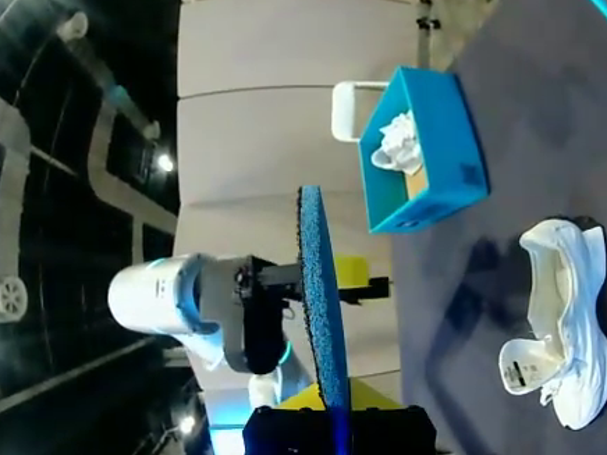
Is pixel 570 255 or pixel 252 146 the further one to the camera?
pixel 252 146

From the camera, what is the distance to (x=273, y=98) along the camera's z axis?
1978mm

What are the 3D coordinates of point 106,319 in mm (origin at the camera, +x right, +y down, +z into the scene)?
(-3511, 1414, 4108)

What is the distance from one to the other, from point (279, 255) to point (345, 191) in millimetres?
692

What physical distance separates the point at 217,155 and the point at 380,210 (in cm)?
151.4

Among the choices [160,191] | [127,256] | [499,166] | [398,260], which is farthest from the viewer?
[160,191]

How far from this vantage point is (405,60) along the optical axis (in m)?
1.93

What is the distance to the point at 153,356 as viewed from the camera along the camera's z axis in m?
5.19

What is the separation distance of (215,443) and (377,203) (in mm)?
1963

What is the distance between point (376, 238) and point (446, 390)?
1.32 m

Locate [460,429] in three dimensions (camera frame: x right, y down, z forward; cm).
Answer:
(38.7, 50.1, 53.0)

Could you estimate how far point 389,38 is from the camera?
1.86 metres

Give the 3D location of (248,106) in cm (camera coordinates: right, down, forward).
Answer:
(-41.0, -87.8, 197.2)

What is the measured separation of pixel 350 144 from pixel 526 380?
201.0 cm

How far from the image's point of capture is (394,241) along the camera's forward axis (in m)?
1.00

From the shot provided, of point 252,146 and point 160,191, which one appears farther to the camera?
point 160,191

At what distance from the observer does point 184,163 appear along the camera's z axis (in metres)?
1.99

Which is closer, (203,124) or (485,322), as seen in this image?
(485,322)

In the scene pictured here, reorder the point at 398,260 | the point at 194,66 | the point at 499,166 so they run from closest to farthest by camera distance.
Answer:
the point at 499,166 < the point at 398,260 < the point at 194,66

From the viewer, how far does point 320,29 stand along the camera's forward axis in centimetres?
181.1

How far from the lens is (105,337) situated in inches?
156.83

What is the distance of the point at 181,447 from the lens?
491.6 centimetres

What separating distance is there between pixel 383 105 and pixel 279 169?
4.734ft
